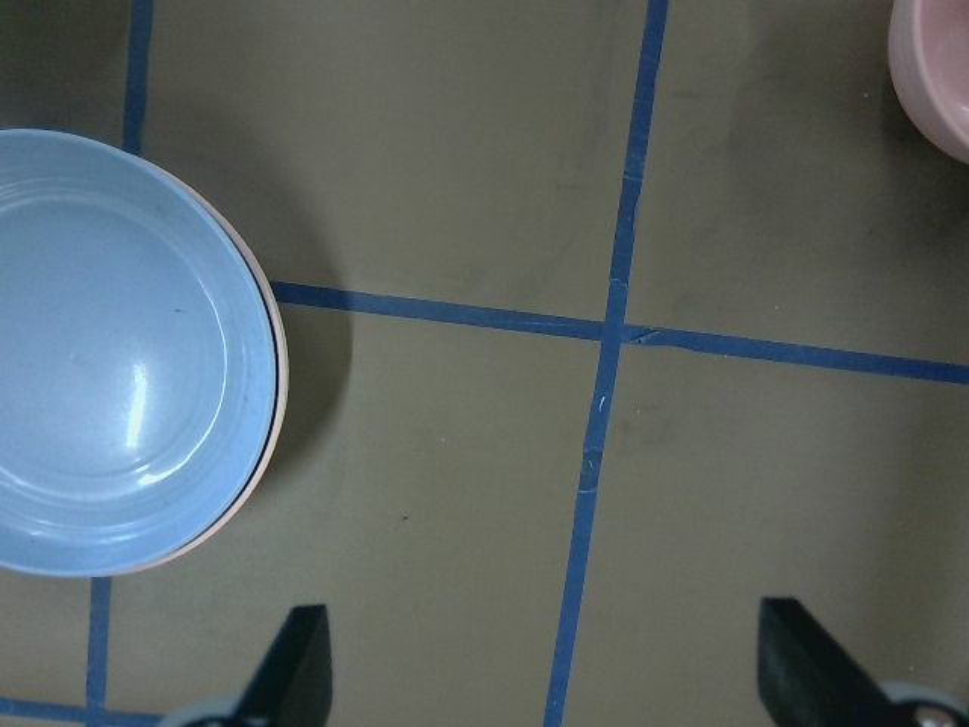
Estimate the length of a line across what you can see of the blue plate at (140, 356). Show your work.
Actual size: about 18.8 cm
Opposite edges: (138, 159), (138, 567)
Apparent size = 567 - 159 = 408 px
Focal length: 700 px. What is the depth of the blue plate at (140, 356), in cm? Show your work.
Distance = focal length * actual size / apparent size = 700 * 18.8 / 408 = 32.3 cm
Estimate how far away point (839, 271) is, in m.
0.357
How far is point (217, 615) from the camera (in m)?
0.369
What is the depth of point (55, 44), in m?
0.330
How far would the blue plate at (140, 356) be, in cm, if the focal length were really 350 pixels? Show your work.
Distance = focal length * actual size / apparent size = 350 * 18.8 / 408 = 16.1 cm
